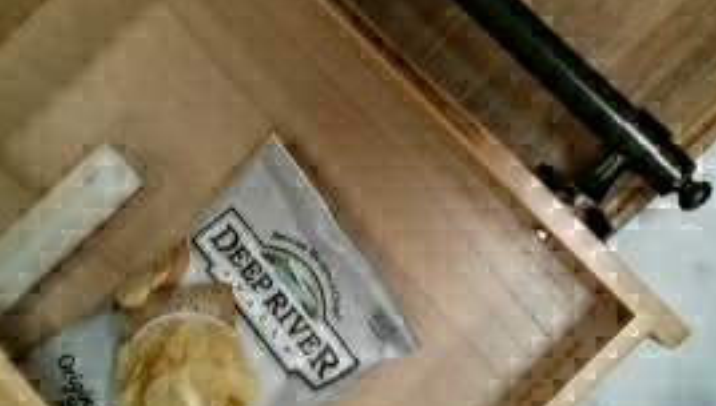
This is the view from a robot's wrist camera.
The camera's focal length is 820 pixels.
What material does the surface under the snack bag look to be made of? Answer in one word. Wood
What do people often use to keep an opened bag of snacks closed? A bag clip
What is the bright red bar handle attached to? The bar handle is black, not red, and it is attached to the front of the wooden drawer.
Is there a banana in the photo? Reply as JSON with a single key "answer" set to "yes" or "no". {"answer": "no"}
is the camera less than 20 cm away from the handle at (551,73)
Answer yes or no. No
